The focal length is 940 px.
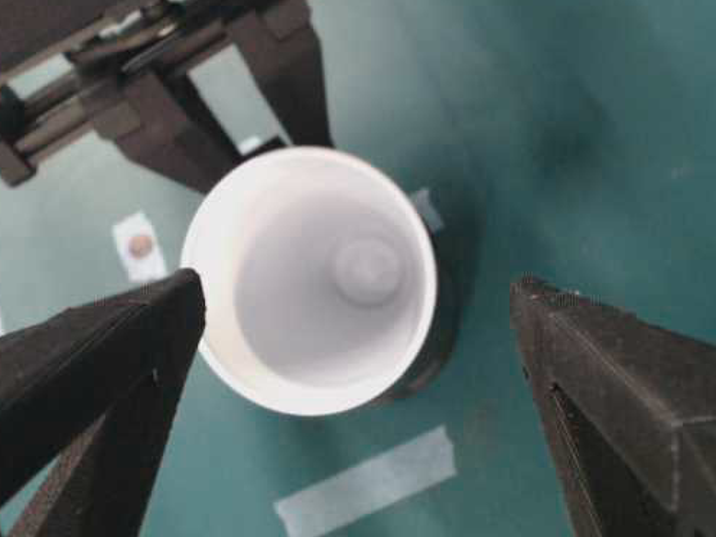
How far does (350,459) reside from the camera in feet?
1.165

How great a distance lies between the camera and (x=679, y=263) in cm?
33.9

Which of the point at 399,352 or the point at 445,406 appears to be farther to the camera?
the point at 445,406

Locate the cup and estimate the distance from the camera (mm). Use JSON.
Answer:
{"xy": [315, 289], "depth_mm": 350}

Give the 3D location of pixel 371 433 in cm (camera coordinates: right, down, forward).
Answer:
(0.5, 6.3, 35.5)

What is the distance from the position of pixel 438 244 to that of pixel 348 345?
0.064m

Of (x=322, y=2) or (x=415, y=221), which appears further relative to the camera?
(x=322, y=2)

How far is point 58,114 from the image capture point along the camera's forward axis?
0.867 ft

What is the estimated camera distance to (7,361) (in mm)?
105

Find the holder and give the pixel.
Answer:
(436, 335)

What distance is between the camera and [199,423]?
0.375 metres

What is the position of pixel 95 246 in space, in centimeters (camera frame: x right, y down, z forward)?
(-11.3, -1.0, 40.7)

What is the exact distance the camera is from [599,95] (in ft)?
1.186

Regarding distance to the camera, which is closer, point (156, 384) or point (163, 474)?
point (156, 384)

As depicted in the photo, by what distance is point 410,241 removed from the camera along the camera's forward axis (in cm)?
29.5

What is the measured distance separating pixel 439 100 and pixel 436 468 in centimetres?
14.6

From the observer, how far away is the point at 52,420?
0.103 metres

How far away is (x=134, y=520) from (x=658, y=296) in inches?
9.64

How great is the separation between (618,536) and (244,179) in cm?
18.9
